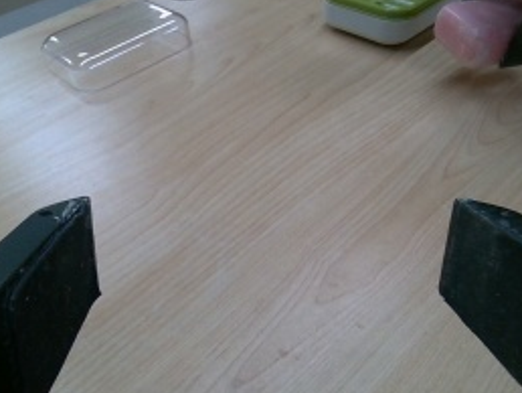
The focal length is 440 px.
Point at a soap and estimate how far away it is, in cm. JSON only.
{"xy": [486, 25], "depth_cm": 30.4}
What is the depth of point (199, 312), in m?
0.239
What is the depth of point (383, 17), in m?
0.375
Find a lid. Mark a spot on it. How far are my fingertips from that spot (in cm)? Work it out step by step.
Where the fingertips would meet: at (263, 222), depth ≈ 11.2 cm
Lid: at (118, 41), depth ≈ 42.0 cm
Forward = object depth - fingertip depth = 42.0 - 11.2 = 30.8 cm
Right of the fingertips ≈ -11.2 cm
Down from the fingertips ≈ -16.8 cm
Total distance = √(forward² + right² + down²) = √(30.8² + (-11.2)² + (-16.8)²) = 36.8 cm
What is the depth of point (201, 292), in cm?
24.7
